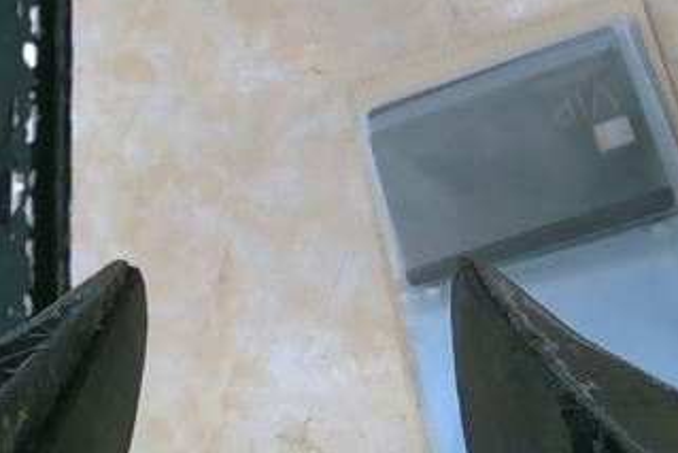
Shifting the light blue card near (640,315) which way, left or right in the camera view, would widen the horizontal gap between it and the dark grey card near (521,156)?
Right.
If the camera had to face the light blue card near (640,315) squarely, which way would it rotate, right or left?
Right.
